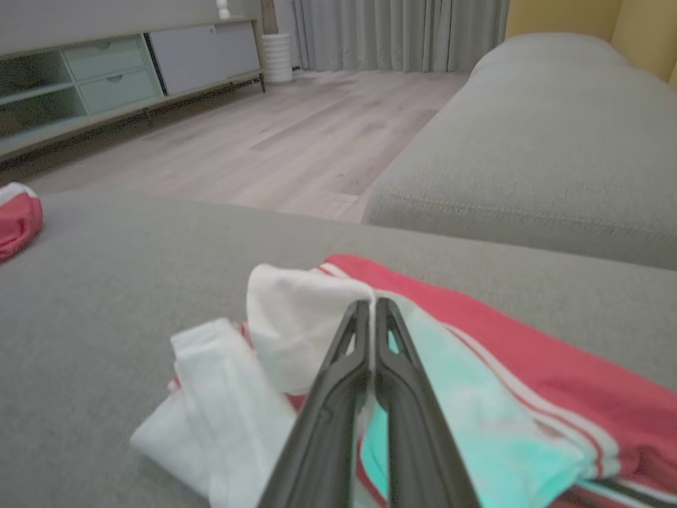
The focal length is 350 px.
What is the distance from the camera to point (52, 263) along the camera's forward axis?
29.6 centimetres

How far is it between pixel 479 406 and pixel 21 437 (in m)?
0.204

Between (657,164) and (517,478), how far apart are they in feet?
1.597

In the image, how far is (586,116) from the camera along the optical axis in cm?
54.5

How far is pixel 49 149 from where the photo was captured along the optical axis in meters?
2.054

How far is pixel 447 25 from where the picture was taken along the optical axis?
2.963m

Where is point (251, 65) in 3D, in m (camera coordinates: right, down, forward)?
(-0.627, -1.366, 2.684)

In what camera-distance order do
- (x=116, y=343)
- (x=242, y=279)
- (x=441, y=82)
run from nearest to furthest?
(x=116, y=343)
(x=242, y=279)
(x=441, y=82)

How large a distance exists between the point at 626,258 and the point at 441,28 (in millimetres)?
3304

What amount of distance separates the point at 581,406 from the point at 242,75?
9.629 ft

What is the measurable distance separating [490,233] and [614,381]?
1.008 ft

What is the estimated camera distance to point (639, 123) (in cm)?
51.3

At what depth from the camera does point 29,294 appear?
0.850 feet

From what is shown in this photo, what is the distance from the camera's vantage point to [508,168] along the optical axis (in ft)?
1.420

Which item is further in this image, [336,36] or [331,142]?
[336,36]

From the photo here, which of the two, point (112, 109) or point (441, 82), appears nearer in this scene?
point (112, 109)

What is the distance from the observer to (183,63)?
218.6cm

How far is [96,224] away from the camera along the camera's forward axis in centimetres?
35.9

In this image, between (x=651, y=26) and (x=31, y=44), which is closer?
(x=651, y=26)

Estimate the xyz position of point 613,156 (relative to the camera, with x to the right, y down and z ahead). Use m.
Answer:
(0.350, -0.126, 0.420)

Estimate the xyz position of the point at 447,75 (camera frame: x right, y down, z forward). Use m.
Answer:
(0.910, -1.488, 2.941)

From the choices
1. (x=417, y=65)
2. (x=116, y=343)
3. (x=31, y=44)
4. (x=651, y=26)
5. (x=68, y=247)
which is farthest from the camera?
(x=417, y=65)

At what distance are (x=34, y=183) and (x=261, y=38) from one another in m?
1.871
